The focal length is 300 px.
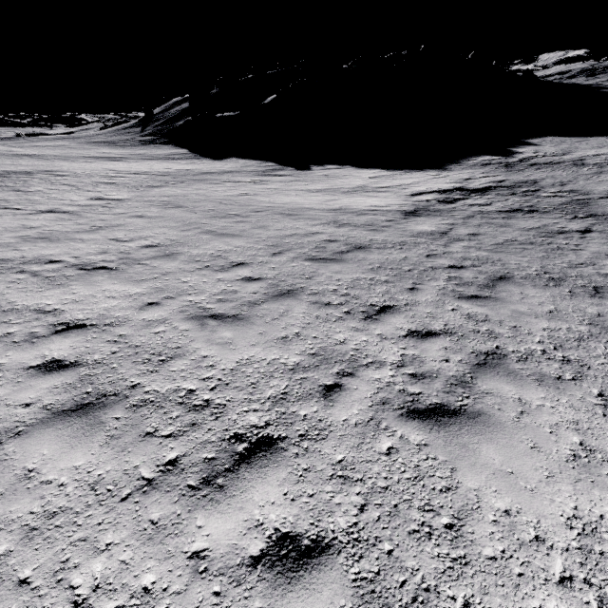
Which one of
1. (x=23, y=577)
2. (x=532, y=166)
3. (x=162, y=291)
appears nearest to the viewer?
(x=23, y=577)

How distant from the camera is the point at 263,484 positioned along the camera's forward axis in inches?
118

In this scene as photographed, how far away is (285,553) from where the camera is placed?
250cm

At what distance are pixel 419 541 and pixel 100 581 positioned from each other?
100 inches

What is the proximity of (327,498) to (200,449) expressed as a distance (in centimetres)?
142

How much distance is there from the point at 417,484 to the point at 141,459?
2865 mm

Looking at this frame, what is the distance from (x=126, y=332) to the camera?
205 inches

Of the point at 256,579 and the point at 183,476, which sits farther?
the point at 183,476

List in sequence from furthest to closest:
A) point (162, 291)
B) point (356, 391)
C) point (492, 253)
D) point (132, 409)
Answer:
point (492, 253), point (162, 291), point (356, 391), point (132, 409)

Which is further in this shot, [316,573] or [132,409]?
[132,409]

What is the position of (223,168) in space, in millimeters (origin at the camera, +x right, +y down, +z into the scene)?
(-7971, -13443, 30188)

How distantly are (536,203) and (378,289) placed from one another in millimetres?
14201

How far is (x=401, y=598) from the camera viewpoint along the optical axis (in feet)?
7.50

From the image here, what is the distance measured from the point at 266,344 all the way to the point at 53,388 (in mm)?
2934

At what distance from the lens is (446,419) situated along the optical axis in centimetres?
391

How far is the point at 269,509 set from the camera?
2797 millimetres

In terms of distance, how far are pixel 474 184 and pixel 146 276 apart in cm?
2122

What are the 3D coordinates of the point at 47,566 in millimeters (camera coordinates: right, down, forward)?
(-1962, 2013, 2330)

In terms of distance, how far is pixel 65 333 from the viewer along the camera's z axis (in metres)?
5.08

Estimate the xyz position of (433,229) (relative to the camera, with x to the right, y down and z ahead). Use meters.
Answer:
(5.30, -3.05, 12.42)

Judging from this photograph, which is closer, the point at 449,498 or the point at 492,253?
the point at 449,498

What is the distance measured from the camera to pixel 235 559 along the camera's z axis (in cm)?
245

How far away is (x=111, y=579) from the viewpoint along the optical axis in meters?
2.29
